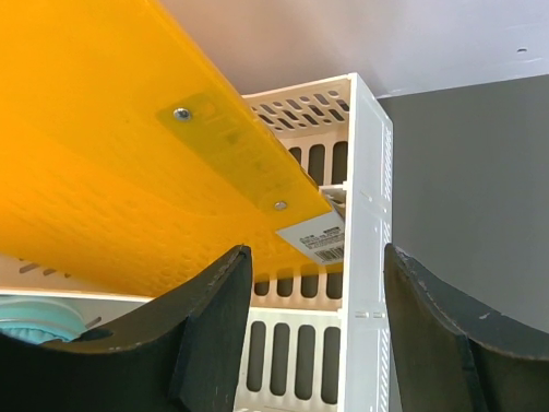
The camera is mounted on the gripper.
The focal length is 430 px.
[request] Sideways distance, fingertips to the orange folder at 79,132 (cm)? Tell me briefly.
[reply] Probably 11.9 cm left.
[request] distance left right from fingers to the white basket at 361,255 (cm)? Tell me briefly.
[reply] 3.0 cm right, approximately.
[request] Determine if the end effector, advanced 4 cm along its pointing direction, would still be short of the white basket at 361,255. Write 1 for yes and 0 for no.
[reply] 1
[request] how far ahead along the gripper direction is the orange folder at 79,132
I need it in cm. Tell me briefly.
[reply] Estimated 8.0 cm.
